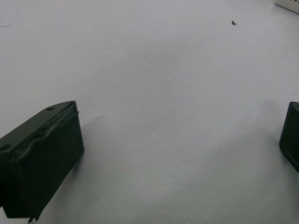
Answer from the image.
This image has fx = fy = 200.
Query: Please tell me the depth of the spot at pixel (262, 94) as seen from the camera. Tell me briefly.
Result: That's 101 mm.
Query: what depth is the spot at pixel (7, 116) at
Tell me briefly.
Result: Looks like 107 mm.
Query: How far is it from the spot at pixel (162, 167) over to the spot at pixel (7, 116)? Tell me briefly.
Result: Estimated: 81 mm.
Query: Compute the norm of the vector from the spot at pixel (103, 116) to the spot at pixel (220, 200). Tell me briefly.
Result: Roughly 67 mm.
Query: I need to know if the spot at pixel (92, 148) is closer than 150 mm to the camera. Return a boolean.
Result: true
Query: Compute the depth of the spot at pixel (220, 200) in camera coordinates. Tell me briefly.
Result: That's 83 mm.
